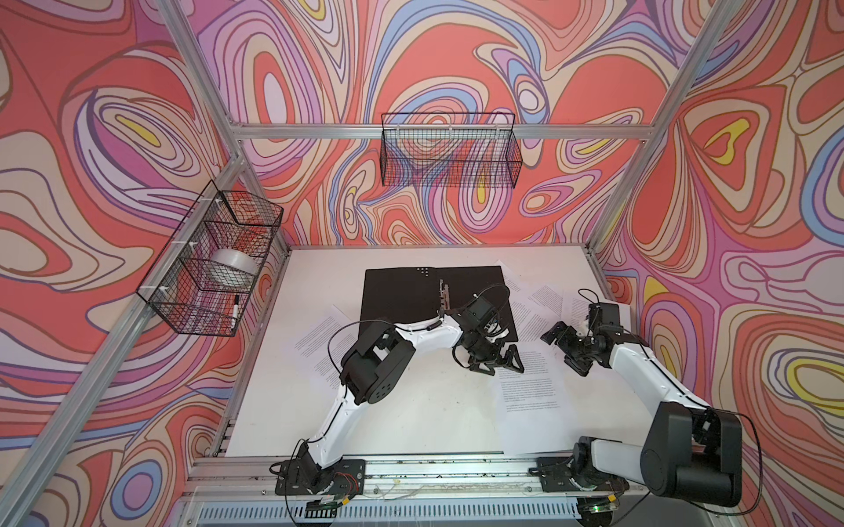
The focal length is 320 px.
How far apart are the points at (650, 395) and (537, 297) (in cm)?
59.7
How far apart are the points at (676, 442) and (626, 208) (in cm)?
87.6
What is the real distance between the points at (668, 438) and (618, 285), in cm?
81.4
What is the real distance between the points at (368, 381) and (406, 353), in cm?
8.0
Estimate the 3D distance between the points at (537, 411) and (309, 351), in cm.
66.6
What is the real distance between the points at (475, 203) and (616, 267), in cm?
54.7
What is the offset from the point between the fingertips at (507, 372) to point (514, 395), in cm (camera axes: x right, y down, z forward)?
1.8, 6.5, 0.0
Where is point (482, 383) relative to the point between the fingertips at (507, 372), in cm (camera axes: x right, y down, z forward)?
-6.5, 3.8, 2.0
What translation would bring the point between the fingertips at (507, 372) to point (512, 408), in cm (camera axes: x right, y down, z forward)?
0.8, 8.9, -2.3
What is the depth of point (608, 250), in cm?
119.8
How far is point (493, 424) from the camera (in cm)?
82.8
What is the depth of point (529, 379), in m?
0.909
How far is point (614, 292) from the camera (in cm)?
115.6
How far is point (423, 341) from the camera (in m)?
0.610
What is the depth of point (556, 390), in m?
0.884
